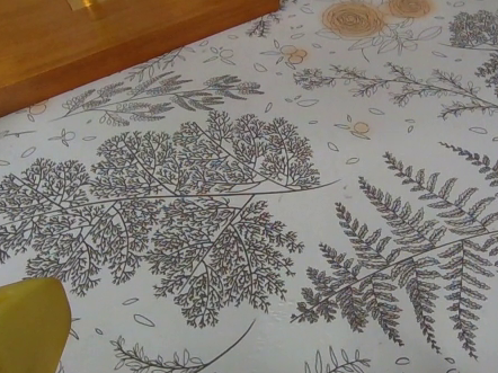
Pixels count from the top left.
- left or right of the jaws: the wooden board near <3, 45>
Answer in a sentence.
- To center on the wooden board near <3, 45>, the arm must translate left.
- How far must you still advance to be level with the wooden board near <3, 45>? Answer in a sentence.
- Projected onto the approach axis, the distance from the fingertips to the wooden board near <3, 45> comes to 0.174 meters.
